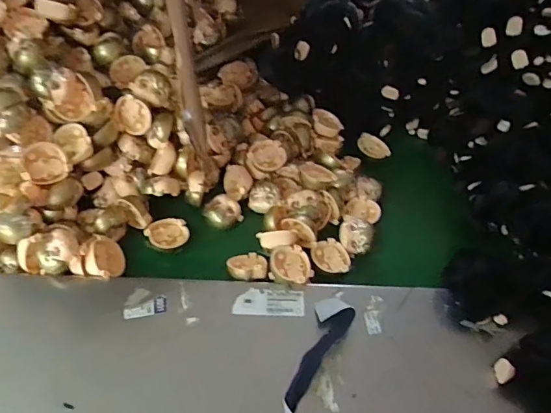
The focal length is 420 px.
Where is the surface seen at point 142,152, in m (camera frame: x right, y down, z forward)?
(-0.177, -0.072, 0.566)

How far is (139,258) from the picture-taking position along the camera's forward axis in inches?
21.56

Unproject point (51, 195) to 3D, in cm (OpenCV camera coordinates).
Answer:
(-26.9, -1.4, 50.8)

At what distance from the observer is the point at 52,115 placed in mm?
506

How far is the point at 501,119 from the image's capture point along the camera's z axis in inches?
23.33

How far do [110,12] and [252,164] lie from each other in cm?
29.3

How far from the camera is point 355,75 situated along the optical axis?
658 mm

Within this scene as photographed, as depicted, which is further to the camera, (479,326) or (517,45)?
(517,45)

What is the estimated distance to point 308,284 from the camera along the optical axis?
0.501 m

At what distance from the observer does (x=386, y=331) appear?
0.462 meters

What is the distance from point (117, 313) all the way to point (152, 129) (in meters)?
0.235

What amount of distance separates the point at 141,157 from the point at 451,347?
1.452 feet

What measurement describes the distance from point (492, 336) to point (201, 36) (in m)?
0.586

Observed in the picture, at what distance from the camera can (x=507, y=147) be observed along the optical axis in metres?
0.567

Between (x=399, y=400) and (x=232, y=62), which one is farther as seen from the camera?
(x=232, y=62)

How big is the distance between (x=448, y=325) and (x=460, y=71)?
39.8 cm

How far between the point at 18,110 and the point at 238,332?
0.348 metres

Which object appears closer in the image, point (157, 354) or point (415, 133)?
point (157, 354)

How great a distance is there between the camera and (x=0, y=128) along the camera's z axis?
1.550 feet

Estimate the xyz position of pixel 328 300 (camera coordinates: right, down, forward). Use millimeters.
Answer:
(59, 106, 475)

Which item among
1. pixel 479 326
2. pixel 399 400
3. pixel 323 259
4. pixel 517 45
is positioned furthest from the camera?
pixel 517 45

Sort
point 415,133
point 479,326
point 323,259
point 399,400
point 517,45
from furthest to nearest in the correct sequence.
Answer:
point 415,133 → point 517,45 → point 323,259 → point 479,326 → point 399,400

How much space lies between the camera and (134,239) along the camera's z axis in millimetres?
552
